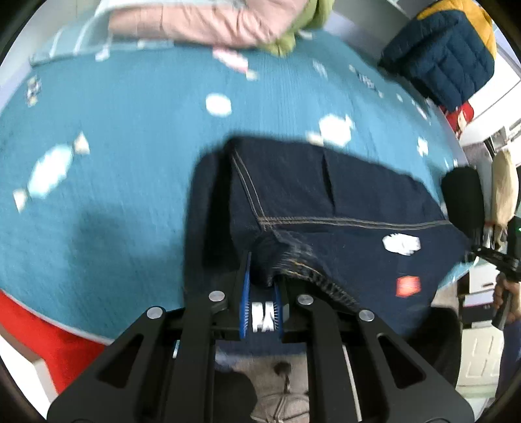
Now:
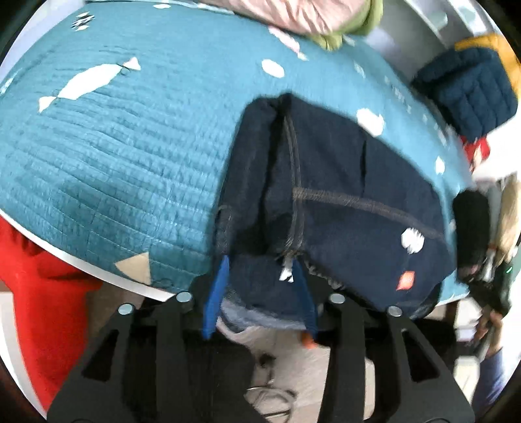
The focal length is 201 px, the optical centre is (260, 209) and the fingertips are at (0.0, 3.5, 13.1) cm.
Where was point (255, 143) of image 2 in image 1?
[208, 202]
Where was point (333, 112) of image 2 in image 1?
[285, 141]
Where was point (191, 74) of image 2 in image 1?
[135, 144]
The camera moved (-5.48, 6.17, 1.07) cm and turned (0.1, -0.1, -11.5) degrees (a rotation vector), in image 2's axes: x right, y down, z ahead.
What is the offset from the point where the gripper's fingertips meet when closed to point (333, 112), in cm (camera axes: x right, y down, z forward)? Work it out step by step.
Match in image 1: (285, 141)
Lens distortion: too large to triangulate
Estimated depth ~ 22.9 cm
Right of the camera ~ 9.7 cm
Down from the camera ~ -12.8 cm
Offset = (right, down, depth) - fingertips = (9.7, -12.8, 22.9) - (0.0, 3.5, 13.1) = (9.7, -16.3, 9.8) cm
Would closing now pinch that exact spot? no
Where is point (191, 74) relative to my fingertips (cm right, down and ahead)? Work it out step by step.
Match in image 1: (135, 144)
Lens distortion: too large to triangulate
Estimated depth ~ 21.5 cm
Right of the camera ~ -9.3 cm
Down from the camera ~ -18.4 cm
Offset = (right, down, depth) - fingertips = (-9.3, -18.4, 21.5) - (0.0, 3.5, 13.1) = (-9.3, -21.9, 8.4) cm
Would closing now pinch that exact spot? no
